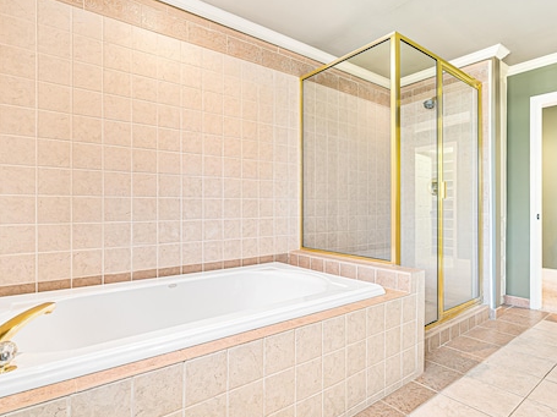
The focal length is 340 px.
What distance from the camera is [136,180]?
2129 millimetres

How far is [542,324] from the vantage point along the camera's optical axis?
271cm

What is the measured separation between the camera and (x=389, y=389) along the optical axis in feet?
5.68

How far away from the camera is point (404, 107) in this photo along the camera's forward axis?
237 centimetres

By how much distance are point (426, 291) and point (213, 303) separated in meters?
1.51

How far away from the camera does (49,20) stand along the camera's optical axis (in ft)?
6.31

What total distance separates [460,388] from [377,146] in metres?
1.66

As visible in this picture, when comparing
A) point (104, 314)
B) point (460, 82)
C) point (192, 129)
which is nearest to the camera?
point (104, 314)

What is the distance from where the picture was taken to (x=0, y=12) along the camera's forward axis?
181 cm

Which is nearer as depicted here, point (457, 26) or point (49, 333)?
point (49, 333)

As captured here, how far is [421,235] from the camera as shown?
2517 mm

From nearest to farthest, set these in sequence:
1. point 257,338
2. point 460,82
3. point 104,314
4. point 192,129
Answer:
1. point 257,338
2. point 104,314
3. point 192,129
4. point 460,82

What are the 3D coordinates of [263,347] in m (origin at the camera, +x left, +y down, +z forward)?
(0.05, 0.52, 1.26)

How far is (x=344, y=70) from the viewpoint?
286cm

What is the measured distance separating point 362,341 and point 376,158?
1467mm

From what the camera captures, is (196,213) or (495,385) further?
(196,213)

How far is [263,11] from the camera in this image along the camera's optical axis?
2502 millimetres

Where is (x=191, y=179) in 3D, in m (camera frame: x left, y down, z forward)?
(0.58, -0.19, 2.34)

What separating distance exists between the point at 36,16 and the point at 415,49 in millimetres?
2287

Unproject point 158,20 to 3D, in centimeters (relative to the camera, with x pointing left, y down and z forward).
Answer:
(76, -119, 227)

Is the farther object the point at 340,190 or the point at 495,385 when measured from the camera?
the point at 340,190

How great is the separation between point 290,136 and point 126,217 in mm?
1450

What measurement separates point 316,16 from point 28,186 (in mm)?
2139
